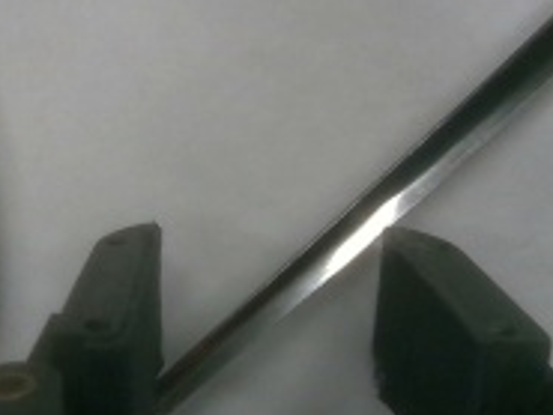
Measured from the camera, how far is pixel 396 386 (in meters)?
0.089

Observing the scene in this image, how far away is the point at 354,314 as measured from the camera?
0.373ft

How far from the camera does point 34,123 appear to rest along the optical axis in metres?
0.113

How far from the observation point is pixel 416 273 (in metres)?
0.084

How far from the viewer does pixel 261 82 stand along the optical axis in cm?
11.7

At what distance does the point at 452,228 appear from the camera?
117mm

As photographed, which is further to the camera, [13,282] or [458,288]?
[13,282]

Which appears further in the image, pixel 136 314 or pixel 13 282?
pixel 13 282

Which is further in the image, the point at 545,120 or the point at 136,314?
the point at 545,120

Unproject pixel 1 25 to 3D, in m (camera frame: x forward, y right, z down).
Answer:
(0.115, -0.050, -0.033)

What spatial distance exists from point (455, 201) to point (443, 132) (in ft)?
0.040

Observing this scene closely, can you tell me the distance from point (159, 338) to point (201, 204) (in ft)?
0.080

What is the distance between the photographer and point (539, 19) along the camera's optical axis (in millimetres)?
122

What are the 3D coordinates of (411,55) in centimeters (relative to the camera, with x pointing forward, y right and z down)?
(12.0, 2.3, -2.7)

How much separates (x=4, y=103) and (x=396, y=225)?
7.3 centimetres

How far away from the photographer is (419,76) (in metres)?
0.119

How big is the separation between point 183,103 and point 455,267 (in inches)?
2.22

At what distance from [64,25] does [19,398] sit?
3.04 inches

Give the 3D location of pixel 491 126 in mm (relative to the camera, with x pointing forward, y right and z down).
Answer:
(118, 37, -14)

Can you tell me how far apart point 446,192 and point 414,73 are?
22 mm

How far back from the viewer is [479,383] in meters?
0.070
